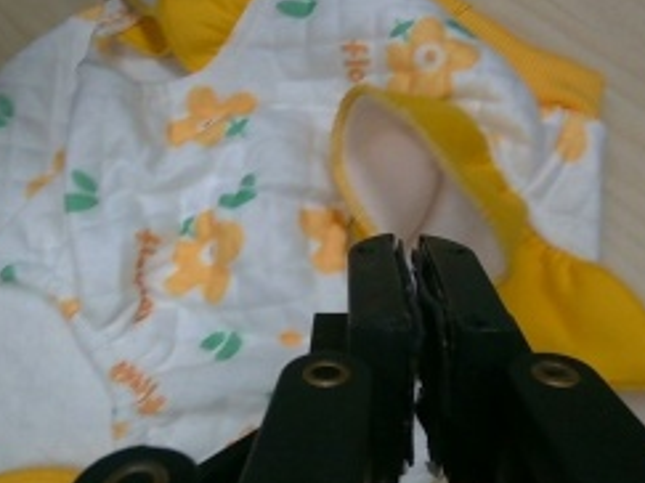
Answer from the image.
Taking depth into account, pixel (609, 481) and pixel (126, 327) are 0.14 m apart.
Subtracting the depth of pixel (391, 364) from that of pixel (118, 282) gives 0.09 m.
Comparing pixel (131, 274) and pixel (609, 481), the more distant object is pixel (131, 274).
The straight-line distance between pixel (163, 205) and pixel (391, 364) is 0.12 m.
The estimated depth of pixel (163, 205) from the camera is 0.17 m.
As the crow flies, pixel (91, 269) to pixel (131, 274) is 0.01 m.
